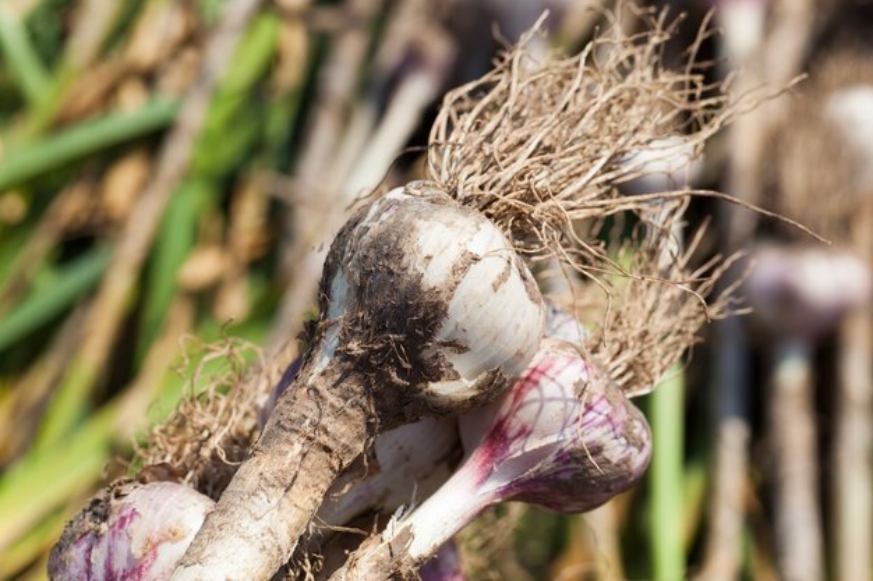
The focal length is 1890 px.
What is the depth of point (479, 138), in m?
0.448
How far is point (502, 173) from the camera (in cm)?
43.8
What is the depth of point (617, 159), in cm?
46.1
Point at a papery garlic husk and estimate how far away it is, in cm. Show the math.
Position in the image: (427, 304)
Endpoints: (352, 218), (502, 388)
Span in the image = √((502 − 352)² + (388 − 218)²) = 227 px
Actual span ≈ 5.0 cm
Depth = focal length × actual span / span in the image = 1890 × 5.0 / 227 = 41.6 cm
